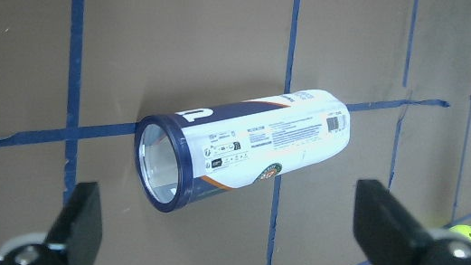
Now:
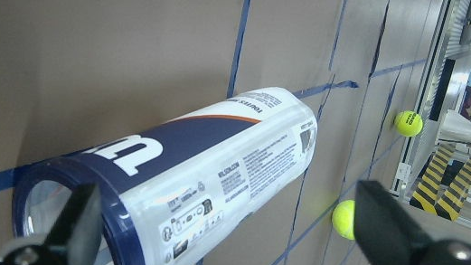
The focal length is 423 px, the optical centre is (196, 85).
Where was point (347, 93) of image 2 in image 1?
[437, 111]
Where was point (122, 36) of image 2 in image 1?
[197, 52]
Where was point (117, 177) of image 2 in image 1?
[182, 121]
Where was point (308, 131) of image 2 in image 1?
[336, 118]
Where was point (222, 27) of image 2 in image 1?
[275, 47]
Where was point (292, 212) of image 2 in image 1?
hidden
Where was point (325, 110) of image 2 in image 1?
[407, 125]
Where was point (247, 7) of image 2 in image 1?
[296, 33]
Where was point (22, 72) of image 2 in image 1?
[139, 70]
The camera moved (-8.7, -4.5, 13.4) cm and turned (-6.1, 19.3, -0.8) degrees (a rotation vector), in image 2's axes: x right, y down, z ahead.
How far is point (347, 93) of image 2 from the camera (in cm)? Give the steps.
Same point in image 1: (437, 111)
Lens distortion: small
With the camera's turn undone = (437, 111) rotated by (6.1, -19.3, 0.8) degrees = (273, 67)
Parallax in x = 273 − 347 = -74 px
Pixels from centre = 273 − 196 = 77 px
Depth = (focal length × move right − pixels from centre × move ahead) ÷ parallax = (423 × (-8.7) − 77 × 13.4) ÷ (-74) = (-3680.1 − 1031.8) ÷ (-74) = -4711.9 ÷ (-74) = 63.7 cm
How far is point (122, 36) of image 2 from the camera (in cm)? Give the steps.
Same point in image 1: (197, 52)
Lens distortion: small
With the camera's turn undone = (197, 52) rotated by (6.1, -19.3, 0.8) degrees = (49, 1)
Parallax in x = 49 − 122 = -73 px
Pixels from centre = 49 − 196 = -147 px
Depth = (focal length × move right − pixels from centre × move ahead) ÷ parallax = (423 × (-8.7) − (-147) × 13.4) ÷ (-73) = (-3680.1 − (-1969.8)) ÷ (-73) = -1710.3 ÷ (-73) = 23.4 cm
